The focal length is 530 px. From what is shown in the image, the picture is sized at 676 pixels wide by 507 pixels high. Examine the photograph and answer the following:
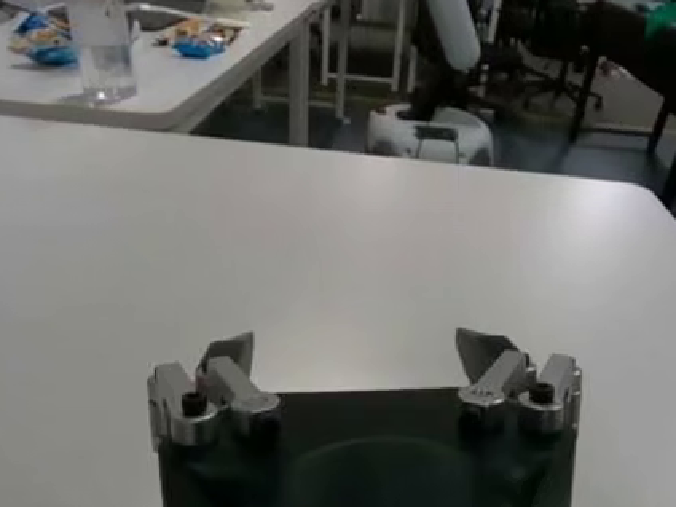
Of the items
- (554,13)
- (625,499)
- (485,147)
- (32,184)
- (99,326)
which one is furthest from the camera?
(554,13)

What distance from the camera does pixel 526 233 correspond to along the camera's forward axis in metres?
0.481

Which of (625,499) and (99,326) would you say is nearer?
(625,499)

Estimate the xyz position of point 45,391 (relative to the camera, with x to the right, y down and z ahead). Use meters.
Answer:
(-0.167, 0.079, 0.307)

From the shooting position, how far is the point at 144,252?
43.6 centimetres

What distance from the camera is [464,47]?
1979 millimetres

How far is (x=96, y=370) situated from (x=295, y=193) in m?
0.271

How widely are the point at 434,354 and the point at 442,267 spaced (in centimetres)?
11.1

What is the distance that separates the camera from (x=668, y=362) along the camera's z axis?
328 mm

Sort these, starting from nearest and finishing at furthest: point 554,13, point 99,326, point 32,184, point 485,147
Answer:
1. point 99,326
2. point 32,184
3. point 485,147
4. point 554,13

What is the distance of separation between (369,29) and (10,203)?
12.664ft

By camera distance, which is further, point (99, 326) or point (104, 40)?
point (104, 40)

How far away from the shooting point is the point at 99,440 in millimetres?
277

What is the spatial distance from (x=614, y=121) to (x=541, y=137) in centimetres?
65.6

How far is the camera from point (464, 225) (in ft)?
1.610

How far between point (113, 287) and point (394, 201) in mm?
270

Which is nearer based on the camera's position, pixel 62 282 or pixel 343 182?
pixel 62 282

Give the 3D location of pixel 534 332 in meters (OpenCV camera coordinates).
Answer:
(0.137, 0.055, 0.355)

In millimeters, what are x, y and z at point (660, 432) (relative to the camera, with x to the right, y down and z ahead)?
(181, 100, 279)

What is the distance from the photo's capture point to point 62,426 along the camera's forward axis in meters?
0.285

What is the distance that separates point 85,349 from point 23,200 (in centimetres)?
24.8

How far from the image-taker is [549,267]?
1.414ft

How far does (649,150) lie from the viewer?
9.886 feet
